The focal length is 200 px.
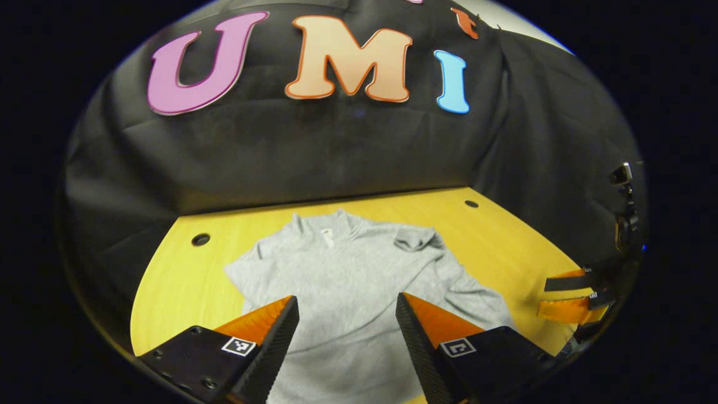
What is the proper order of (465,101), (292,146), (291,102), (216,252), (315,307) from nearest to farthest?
(315,307) → (216,252) → (291,102) → (292,146) → (465,101)

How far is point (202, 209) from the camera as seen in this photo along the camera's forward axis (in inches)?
16.65

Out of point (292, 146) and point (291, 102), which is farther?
point (292, 146)

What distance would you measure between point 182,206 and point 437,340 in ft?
2.036

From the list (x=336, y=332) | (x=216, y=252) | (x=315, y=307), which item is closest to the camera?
(x=336, y=332)

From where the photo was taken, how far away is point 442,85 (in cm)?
45.7

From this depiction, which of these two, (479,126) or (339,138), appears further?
(479,126)

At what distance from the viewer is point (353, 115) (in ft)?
1.441

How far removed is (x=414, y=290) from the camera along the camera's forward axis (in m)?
0.264

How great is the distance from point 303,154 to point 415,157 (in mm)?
314

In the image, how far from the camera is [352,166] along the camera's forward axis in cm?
51.0

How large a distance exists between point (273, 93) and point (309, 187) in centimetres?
28.4

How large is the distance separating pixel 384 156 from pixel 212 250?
1.609 ft

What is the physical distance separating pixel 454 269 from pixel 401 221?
0.207 meters

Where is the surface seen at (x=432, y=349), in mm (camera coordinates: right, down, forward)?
(35, 76, 63)

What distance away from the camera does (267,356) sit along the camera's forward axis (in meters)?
0.057

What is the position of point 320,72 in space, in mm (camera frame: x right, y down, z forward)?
(-80, -330, 350)

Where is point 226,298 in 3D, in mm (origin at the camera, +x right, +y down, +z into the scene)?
(-206, 168, 225)

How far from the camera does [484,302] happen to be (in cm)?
23.3

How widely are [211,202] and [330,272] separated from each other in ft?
1.263

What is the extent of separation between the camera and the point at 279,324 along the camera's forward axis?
0.285ft

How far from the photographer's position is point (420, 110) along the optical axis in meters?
0.485
